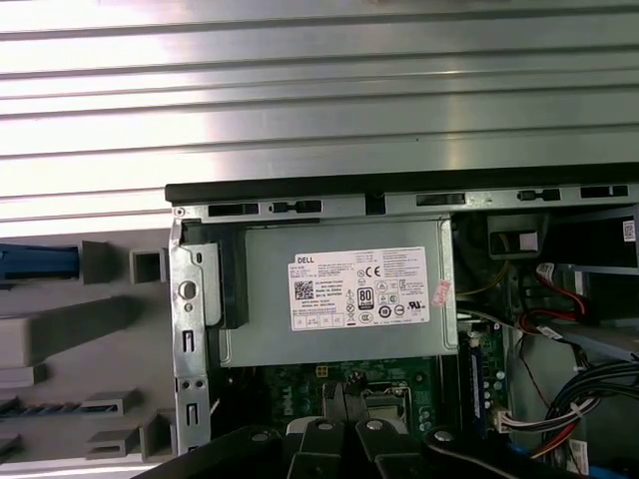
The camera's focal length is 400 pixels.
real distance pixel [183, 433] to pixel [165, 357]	0.181m
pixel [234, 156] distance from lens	0.380m
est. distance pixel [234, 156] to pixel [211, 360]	0.224m
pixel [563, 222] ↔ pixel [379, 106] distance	0.193m
